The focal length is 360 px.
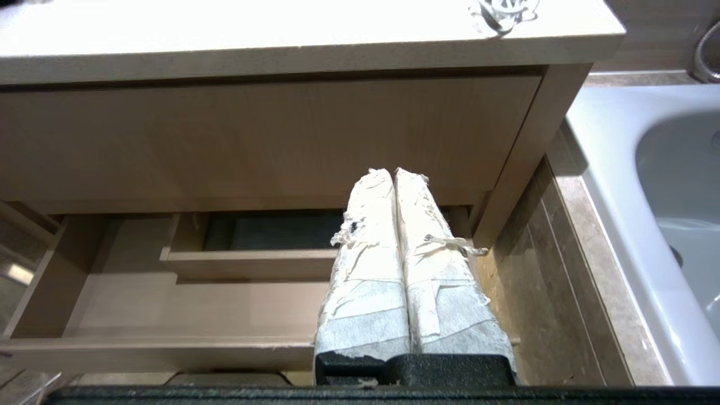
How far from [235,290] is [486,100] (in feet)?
2.358

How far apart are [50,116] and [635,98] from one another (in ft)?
3.478

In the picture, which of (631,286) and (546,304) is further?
(546,304)

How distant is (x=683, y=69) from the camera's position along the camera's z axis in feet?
2.682

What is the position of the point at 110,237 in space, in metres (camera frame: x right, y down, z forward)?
(-0.696, 0.100, 1.004)

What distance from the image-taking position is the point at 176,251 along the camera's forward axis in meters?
0.861

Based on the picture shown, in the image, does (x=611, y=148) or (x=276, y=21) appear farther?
(x=611, y=148)

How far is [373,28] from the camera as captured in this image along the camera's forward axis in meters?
0.461

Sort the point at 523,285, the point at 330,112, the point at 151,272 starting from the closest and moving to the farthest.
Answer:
the point at 330,112
the point at 523,285
the point at 151,272

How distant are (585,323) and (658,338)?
0.098 metres

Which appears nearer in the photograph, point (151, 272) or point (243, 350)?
point (243, 350)

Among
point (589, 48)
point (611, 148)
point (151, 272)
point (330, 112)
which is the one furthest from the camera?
point (151, 272)

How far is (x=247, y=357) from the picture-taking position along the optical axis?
2.295ft

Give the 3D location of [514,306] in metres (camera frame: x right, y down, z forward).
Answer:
(0.363, 0.248, 0.846)

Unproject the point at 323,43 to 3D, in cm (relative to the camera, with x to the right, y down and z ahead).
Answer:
(-4.5, -19.5, 44.7)

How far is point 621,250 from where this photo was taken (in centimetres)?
55.4

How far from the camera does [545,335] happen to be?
2.325 ft

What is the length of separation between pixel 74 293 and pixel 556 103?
1.146 meters

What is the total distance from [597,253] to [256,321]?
715 millimetres

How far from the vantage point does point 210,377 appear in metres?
0.787

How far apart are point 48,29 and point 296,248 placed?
0.678m

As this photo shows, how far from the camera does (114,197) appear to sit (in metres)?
0.750

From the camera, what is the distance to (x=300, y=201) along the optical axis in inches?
31.01
